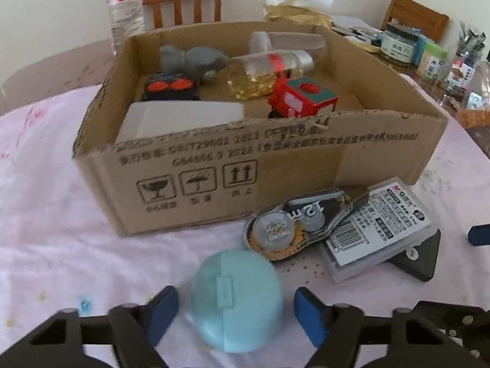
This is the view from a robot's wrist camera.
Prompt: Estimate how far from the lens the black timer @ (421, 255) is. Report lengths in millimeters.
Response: 169 mm

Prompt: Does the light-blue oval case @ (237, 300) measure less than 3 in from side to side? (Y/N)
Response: Y

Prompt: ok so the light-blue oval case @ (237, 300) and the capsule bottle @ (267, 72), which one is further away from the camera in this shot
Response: The capsule bottle

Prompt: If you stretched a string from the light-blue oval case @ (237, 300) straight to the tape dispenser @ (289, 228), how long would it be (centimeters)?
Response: 5.9 cm

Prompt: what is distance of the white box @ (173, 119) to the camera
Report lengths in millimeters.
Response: 173 mm

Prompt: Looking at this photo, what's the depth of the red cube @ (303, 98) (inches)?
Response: 7.1 in

